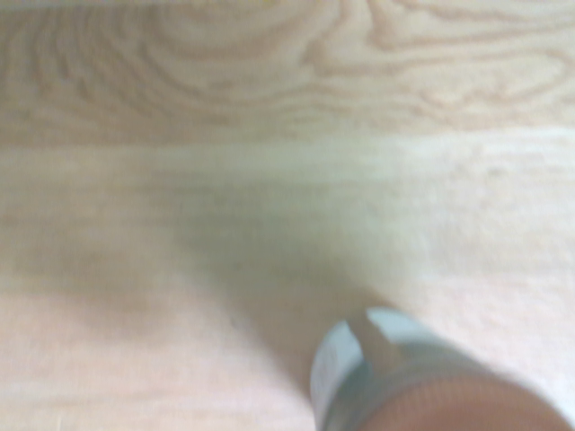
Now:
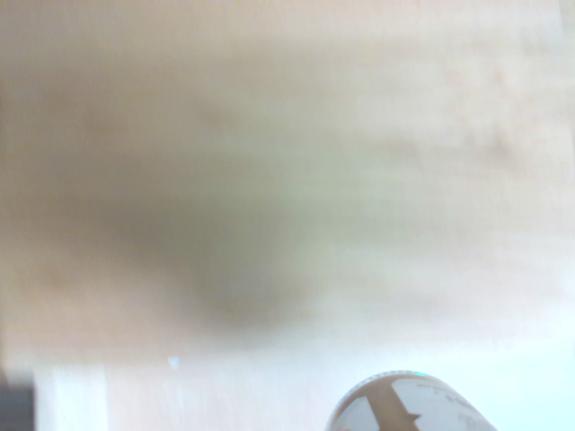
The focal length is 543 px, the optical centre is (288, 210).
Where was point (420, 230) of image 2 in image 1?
out of view
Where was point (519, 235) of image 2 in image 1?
out of view
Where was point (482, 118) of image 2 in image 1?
out of view
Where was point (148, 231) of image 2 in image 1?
out of view
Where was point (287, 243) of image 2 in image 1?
out of view
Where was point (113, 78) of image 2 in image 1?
out of view
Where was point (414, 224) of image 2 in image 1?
out of view
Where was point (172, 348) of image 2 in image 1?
out of view
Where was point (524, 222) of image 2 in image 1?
out of view
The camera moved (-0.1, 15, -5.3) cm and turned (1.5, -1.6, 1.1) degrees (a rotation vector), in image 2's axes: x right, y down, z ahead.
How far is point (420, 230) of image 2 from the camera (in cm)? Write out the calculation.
Same point in image 1: out of view, so can't triangulate
Depth by eye ≈ 23.4 cm
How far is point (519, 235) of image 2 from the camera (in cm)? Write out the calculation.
Same point in image 1: out of view, so can't triangulate
Depth by eye ≈ 23.3 cm
